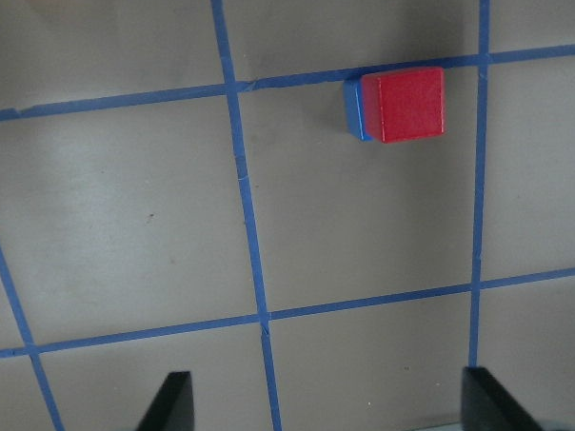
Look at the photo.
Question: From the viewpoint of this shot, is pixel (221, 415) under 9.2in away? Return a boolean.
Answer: False

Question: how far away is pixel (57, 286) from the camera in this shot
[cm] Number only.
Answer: 44.8

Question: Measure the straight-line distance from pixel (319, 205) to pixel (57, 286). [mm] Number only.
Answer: 278

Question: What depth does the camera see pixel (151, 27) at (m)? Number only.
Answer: 0.382

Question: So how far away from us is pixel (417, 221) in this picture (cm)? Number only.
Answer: 46.3

